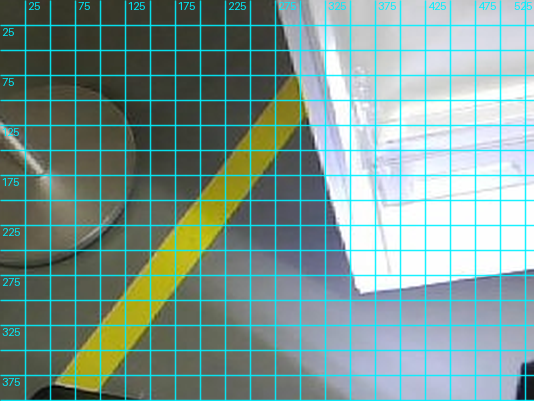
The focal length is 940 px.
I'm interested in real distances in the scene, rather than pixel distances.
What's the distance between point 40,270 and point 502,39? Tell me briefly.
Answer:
Approximately 76.9 centimeters.
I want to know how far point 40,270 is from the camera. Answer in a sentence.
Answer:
Point 40,270 sits about 123.7 centimeters away.
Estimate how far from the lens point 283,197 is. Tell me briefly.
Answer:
122.4 centimeters.
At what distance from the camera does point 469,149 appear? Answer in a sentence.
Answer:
It's roughly 69.6 centimeters from the lens.
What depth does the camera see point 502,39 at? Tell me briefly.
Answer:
Looks like 65.7 centimeters.
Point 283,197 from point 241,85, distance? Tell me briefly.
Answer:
roughly 18.8 centimeters
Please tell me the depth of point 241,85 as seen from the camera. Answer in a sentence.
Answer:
It's roughly 131.0 centimeters from the lens.
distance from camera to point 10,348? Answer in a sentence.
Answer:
I'd estimate 119.2 centimeters.
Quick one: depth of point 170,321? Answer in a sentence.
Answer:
The camera is 117.5 centimeters from point 170,321.
